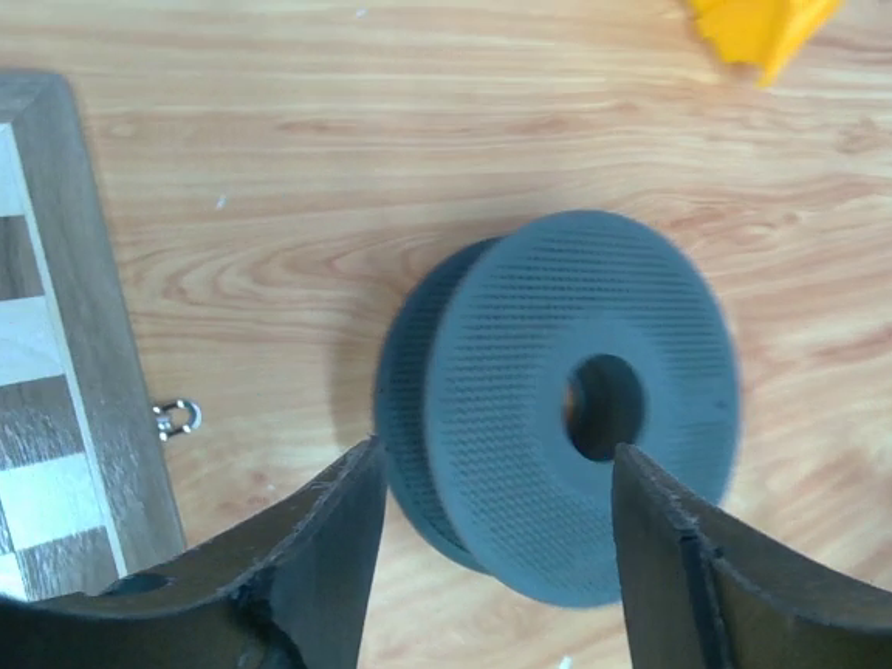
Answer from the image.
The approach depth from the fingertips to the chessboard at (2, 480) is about 1.7 inches.
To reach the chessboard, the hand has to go left.
